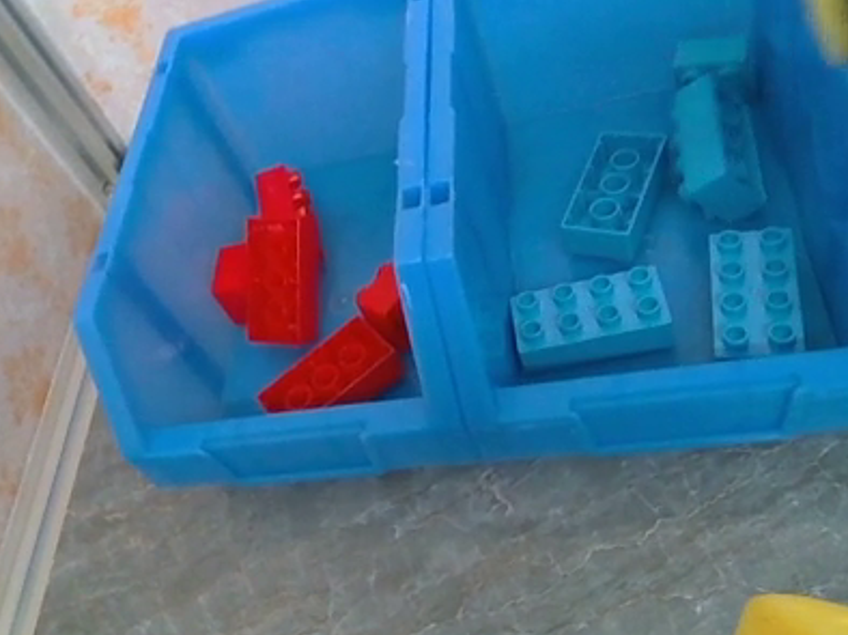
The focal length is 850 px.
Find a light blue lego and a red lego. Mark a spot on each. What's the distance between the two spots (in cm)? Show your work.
Light blue lego: at (608, 212), depth ≈ 39.8 cm
Red lego: at (356, 367), depth ≈ 39.4 cm
Offset across the image ≈ 14.0 cm
Depth offset = 39.8 - 39.4 = 0.4 cm
Distance = sqrt(offset across the image^2 + depth offset^2) = sqrt(14.0^2 + 0.4^2) = 14.0 cm
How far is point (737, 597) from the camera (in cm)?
29.9
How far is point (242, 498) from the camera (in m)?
0.41
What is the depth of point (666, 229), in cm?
39.5
